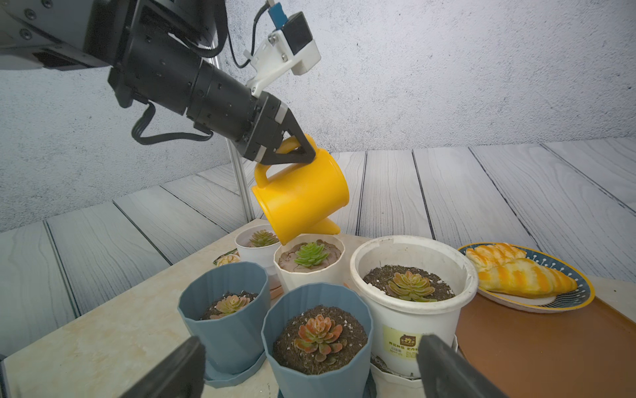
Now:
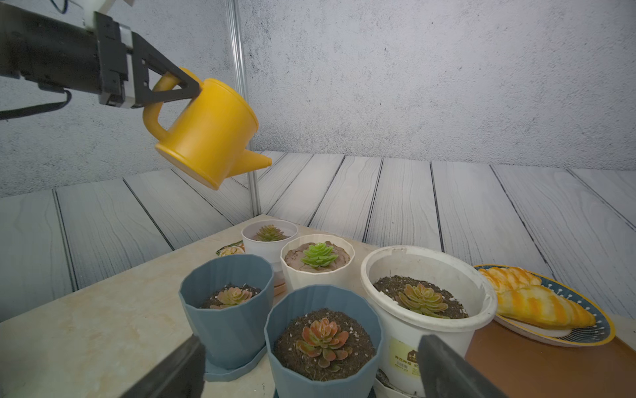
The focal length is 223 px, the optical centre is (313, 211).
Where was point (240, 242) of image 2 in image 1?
[236, 250]
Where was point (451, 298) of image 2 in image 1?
[439, 280]
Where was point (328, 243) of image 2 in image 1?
[319, 241]
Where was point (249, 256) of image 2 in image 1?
[243, 264]
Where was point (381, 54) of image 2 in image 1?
[354, 50]
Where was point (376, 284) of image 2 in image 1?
[367, 276]
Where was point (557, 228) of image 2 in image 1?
[536, 201]
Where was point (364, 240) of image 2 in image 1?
[357, 233]
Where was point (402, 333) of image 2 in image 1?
[392, 320]
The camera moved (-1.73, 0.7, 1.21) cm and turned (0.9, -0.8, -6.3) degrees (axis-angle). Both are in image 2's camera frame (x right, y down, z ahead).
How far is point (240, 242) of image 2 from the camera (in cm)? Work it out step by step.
Same point in image 1: (236, 250)
Lens distortion: small
With the camera's turn undone = (236, 250) rotated by (-0.9, 0.8, 6.3) degrees = (235, 245)
Shift in x = 235 - 240 = -5 px, too small to triangulate
Depth ~ 68.8 cm
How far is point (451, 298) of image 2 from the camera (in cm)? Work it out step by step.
Same point in image 1: (439, 280)
Lens distortion: small, but non-square pixels can throw off triangulation
Depth ~ 33.4 cm
